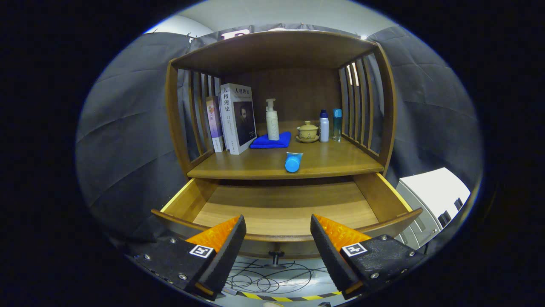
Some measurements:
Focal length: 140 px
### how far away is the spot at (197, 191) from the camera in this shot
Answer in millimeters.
It's 331 millimeters away.

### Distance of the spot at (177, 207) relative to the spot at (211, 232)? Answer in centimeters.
Best guess: 23.3 centimeters.

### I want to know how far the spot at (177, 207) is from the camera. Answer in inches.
Approximately 9.7 inches.

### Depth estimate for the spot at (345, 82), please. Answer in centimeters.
Looks like 43.7 centimeters.

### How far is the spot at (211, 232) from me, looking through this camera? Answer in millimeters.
The spot at (211, 232) sits about 97 millimeters away.

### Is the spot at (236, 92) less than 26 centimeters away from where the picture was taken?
nope

